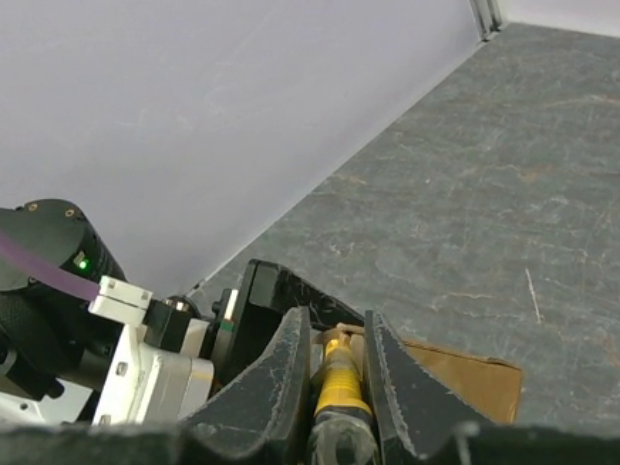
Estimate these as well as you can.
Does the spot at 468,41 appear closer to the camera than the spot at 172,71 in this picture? No.
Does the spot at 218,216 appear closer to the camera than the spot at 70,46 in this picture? No.
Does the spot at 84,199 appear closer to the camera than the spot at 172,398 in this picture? No.
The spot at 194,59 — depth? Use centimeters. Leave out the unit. 73.1
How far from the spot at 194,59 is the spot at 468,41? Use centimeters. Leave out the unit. 48.2
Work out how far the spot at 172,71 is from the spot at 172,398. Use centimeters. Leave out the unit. 59.5
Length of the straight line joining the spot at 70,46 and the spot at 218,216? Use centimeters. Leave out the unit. 29.7
